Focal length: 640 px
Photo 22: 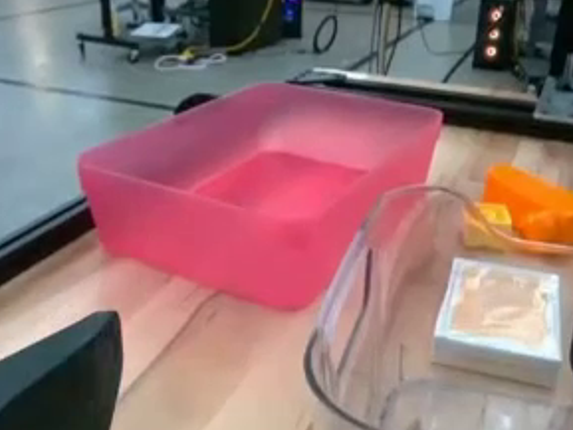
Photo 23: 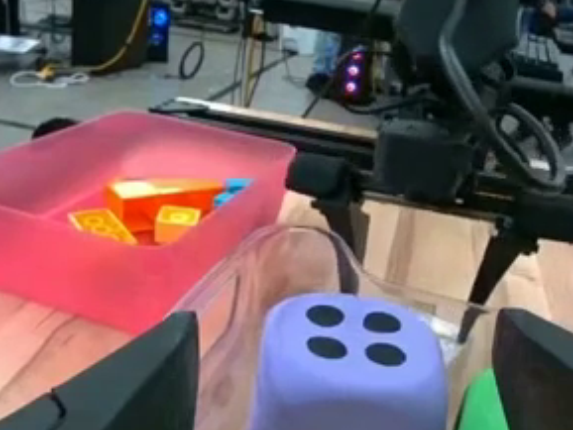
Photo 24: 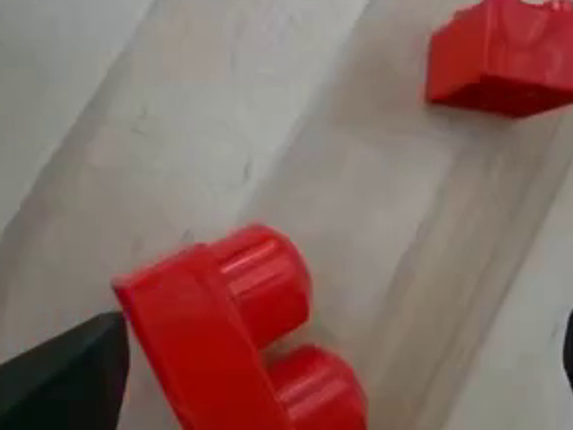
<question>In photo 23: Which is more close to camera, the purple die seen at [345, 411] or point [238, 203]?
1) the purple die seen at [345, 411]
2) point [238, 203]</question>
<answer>1)</answer>
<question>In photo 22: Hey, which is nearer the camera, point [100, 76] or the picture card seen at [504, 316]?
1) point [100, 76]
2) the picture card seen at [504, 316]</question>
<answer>2)</answer>
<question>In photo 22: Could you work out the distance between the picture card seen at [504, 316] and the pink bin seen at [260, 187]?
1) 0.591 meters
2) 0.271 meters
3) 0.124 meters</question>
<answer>2)</answer>
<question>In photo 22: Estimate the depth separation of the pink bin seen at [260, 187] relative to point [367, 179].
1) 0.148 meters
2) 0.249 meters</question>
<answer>1)</answer>
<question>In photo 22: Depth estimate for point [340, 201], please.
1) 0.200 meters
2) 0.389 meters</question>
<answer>2)</answer>
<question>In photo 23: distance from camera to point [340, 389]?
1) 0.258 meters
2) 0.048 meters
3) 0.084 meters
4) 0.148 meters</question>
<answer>1)</answer>
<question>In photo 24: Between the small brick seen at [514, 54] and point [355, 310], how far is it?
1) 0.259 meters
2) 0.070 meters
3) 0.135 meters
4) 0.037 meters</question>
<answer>2)</answer>
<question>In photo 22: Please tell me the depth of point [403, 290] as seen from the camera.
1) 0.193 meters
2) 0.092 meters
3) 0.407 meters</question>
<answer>3)</answer>
